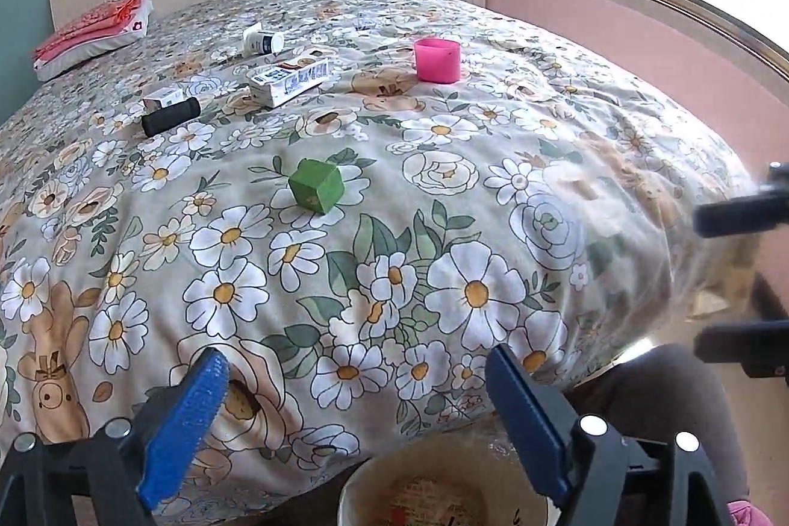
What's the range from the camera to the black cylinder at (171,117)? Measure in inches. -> 17.5in.
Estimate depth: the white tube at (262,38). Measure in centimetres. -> 60.3cm.
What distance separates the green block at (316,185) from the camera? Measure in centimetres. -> 27.2cm.
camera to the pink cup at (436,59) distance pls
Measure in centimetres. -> 44.2cm.
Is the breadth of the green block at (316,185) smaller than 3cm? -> No.
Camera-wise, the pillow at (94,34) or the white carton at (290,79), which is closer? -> The white carton.
